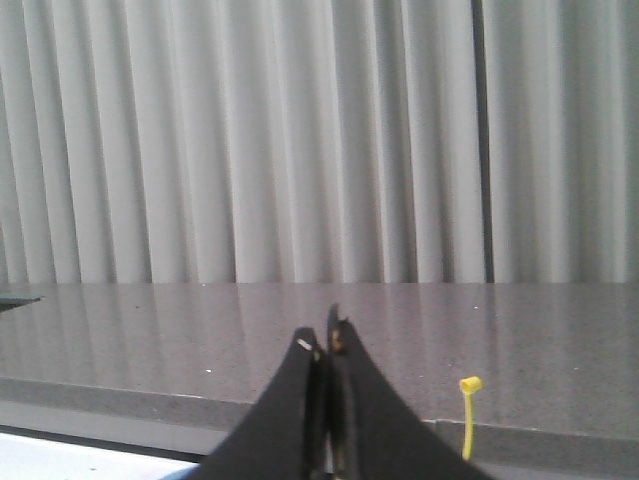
* **the point at column 178, row 278 distance from lens:** 1440 millimeters
* **true distance the point at column 94, row 457 to the point at column 178, row 278:** 756 millimeters
* **the point at column 160, row 75 depth value:** 1346 millimeters
